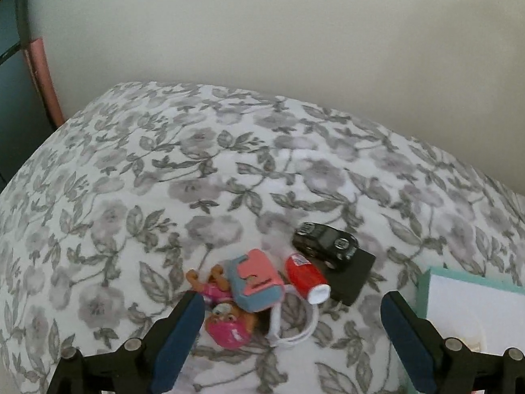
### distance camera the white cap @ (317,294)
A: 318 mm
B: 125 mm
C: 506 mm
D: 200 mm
D

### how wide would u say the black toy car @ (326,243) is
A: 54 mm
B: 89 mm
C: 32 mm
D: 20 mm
C

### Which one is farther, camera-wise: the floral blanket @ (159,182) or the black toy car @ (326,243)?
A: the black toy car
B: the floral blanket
B

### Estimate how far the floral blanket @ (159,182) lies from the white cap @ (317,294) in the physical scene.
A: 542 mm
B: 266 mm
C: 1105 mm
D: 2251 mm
B

